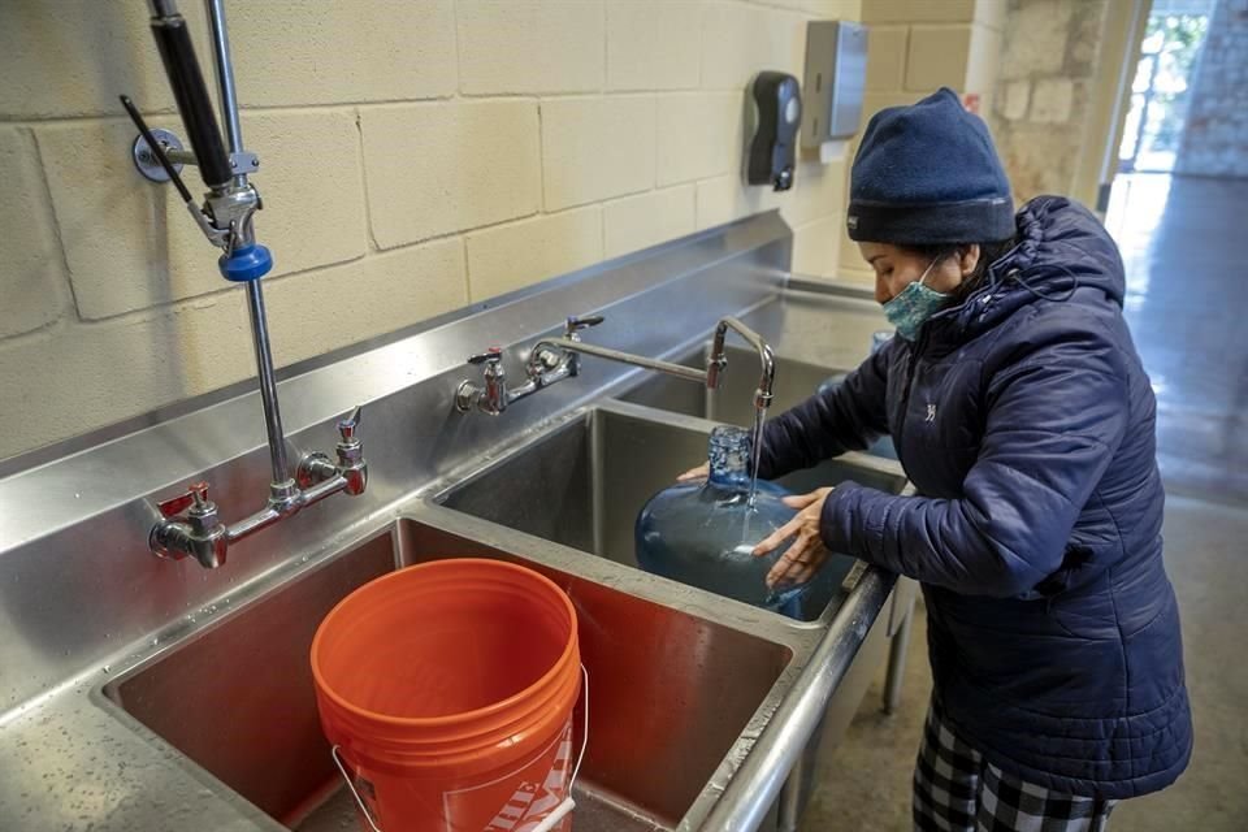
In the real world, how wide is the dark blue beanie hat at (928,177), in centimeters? 22.7 cm
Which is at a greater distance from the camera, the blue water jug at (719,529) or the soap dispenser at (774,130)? The soap dispenser
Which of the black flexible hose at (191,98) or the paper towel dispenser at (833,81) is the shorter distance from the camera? The black flexible hose
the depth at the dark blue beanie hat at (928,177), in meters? 1.522 m
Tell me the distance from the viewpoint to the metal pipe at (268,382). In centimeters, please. 147.1 cm
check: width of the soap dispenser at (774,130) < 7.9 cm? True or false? False
